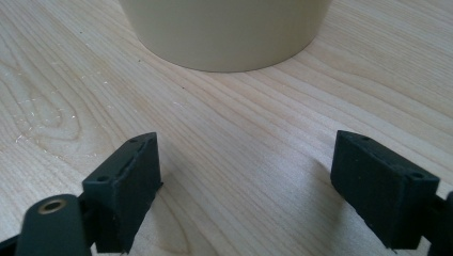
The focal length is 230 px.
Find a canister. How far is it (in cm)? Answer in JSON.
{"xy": [224, 32], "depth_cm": 10.9}
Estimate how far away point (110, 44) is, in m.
0.14
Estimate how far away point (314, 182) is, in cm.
10.3
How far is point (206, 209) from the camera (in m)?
0.10
